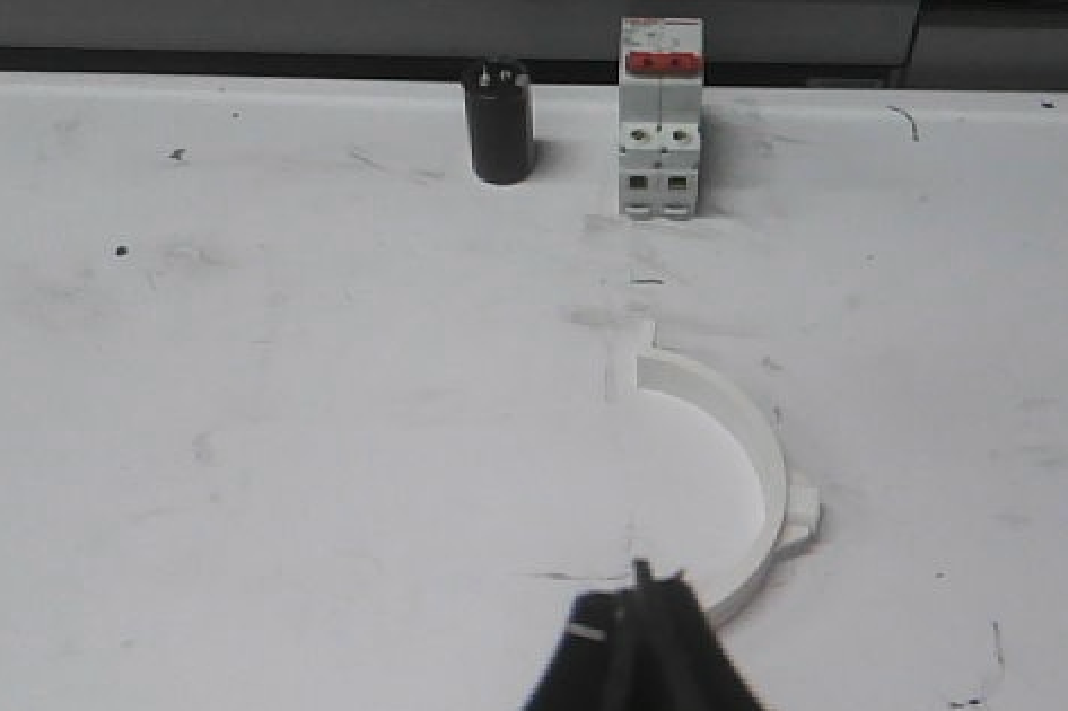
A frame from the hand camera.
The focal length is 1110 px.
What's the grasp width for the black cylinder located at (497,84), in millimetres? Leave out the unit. 28
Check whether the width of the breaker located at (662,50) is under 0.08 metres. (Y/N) Y
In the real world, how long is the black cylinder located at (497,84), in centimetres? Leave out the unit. 5.6
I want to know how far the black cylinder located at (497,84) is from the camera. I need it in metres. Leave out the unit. 0.485
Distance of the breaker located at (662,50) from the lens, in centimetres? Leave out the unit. 46.8
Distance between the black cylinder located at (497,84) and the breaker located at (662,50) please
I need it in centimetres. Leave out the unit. 7.4
